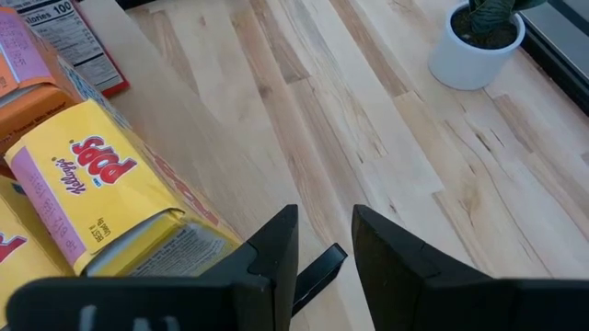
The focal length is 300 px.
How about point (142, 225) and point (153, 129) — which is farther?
point (153, 129)

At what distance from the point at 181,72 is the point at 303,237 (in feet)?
1.287

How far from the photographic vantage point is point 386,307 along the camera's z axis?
7.4 cm

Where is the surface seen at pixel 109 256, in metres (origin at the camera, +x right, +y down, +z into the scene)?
(-0.062, 0.029, 0.097)

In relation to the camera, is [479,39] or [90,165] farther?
[479,39]

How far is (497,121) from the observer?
1.374 feet

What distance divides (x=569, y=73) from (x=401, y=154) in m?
0.277

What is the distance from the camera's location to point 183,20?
1.779 ft

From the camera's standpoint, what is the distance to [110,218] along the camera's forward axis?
98mm

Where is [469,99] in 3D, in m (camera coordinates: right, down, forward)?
(0.250, -0.100, 0.435)

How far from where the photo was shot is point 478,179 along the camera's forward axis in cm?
38.6

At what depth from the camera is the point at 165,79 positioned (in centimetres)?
28.2

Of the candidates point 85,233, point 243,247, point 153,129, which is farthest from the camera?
point 153,129

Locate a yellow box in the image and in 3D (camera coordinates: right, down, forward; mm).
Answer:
(92, 192), at (-71, 8, 102)

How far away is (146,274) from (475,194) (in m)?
0.388

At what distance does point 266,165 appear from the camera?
409mm

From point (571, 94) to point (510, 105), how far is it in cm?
8.7

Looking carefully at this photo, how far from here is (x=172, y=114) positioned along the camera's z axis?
0.264 meters
